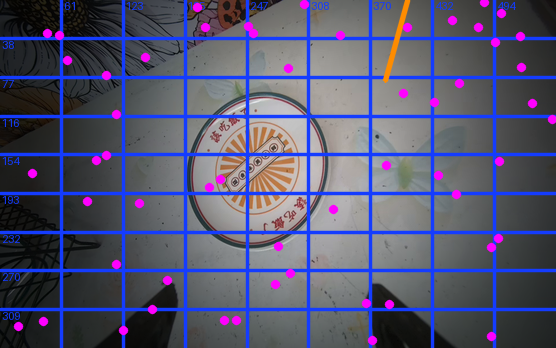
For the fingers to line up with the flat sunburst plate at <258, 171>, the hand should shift 1.4 cm left.
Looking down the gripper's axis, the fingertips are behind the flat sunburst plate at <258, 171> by 16.4 cm.
